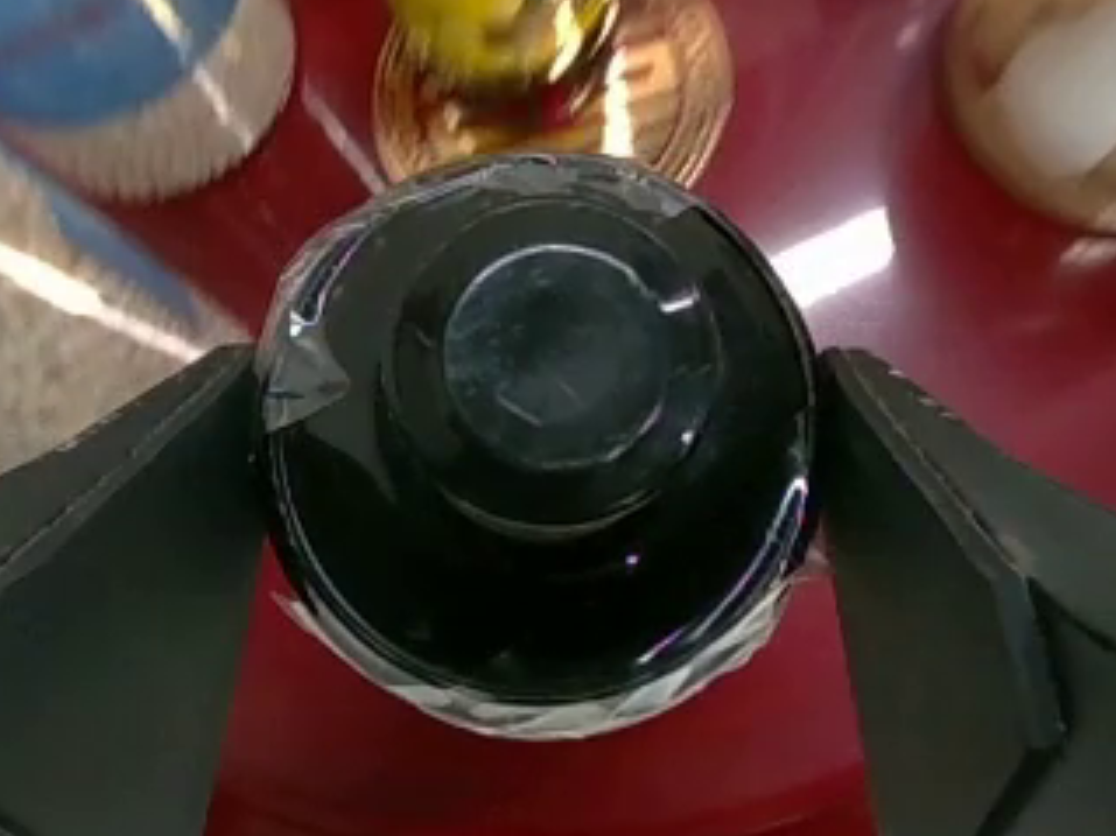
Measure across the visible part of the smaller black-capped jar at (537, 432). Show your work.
True span ≈ 5.4 cm
Opposite edges: (537, 159), (537, 736)
Apparent span = 736 - 159 = 577 px
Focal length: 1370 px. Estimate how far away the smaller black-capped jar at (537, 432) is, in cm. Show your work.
Distance = focal length · true span / apparent span = 1370 · 5.4 / 577 = 12.8 cm
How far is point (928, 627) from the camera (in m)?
0.079
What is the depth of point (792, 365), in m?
0.129
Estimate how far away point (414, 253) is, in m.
0.128
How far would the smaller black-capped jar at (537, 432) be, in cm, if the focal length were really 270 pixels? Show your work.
Distance = focal length · true span / apparent span = 270 · 5.4 / 577 = 2.5 cm
